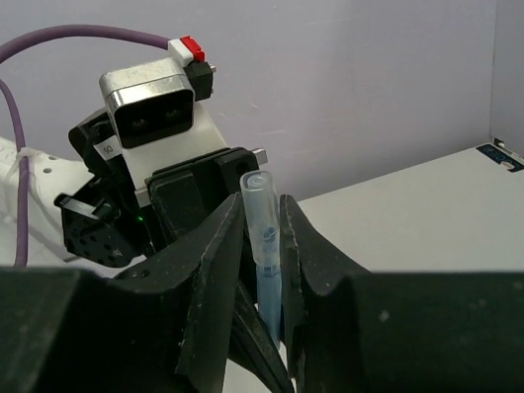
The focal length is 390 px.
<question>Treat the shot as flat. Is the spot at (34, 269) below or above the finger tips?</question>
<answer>below</answer>
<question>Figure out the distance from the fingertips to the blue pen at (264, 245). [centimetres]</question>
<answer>~1.6 centimetres</answer>
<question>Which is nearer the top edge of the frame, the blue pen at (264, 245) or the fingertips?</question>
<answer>the fingertips</answer>
